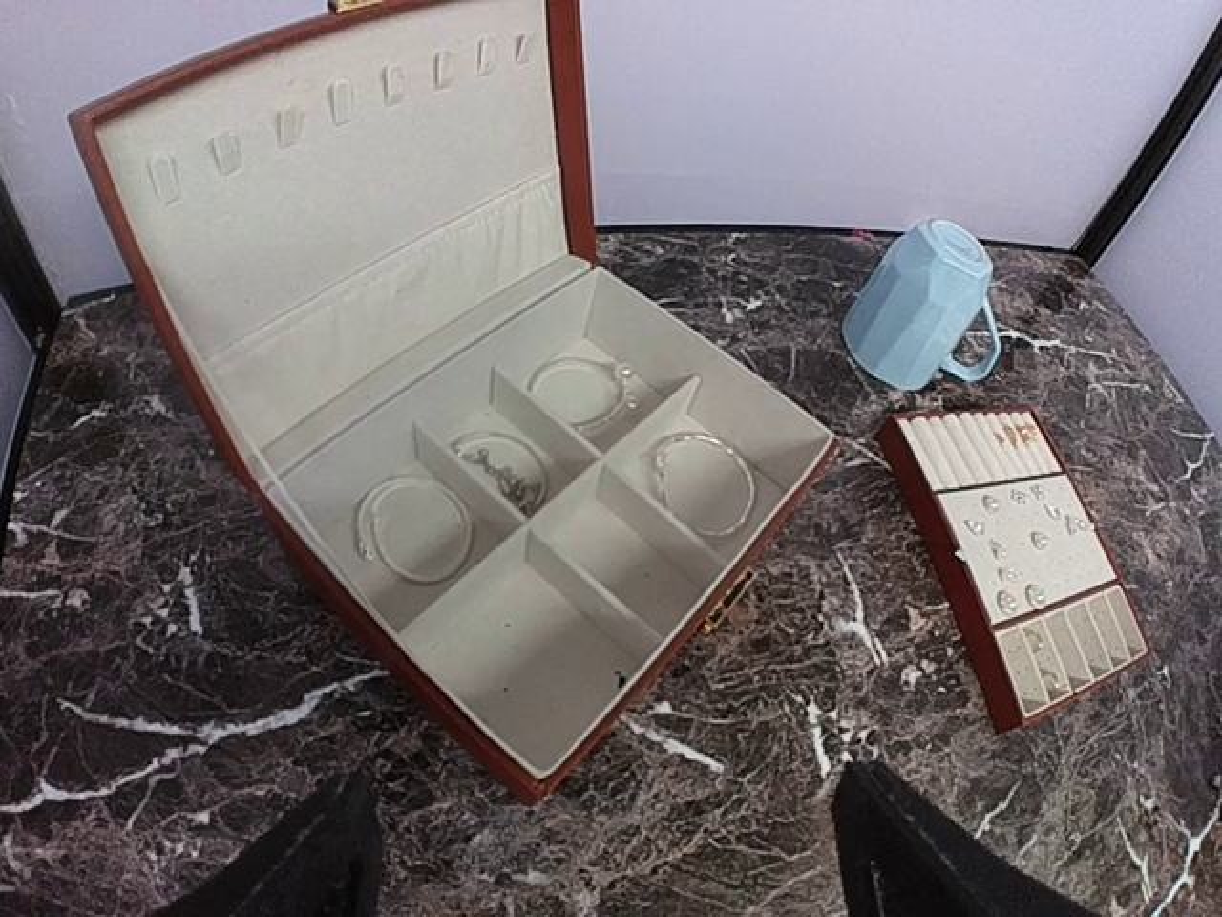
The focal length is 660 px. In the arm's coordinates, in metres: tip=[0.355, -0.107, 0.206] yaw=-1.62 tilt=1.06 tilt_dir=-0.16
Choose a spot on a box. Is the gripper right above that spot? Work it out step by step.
Box: pixel (520, 476)
Spot straight below the gripper: (525, 851)
Offset right in the image ≈ -0.010 m
Offset up in the image ≈ 0.188 m
Image right, in the arm's axes = (cos(yaw), sin(yaw)) = (cos(-1.62), sin(-1.62)) = (-0.049, -0.999)
Image up, in the arm's axes = (-sin(yaw), cos(yaw)) = (0.999, -0.049)
Move = offset right × image right + offset up × image up = -0.010 × (-0.049, -0.999) + 0.188 × (0.999, -0.049) = (0.188, 0.001) m
Target = tip + move = (0.355, -0.107) + (0.188, 0.001) = (0.543, -0.106) m
Distance to move = √(0.188² + 0.001²) = 0.188 m
Lined up (within 0.02 m)? 0.188 ≥ 0.02, so no
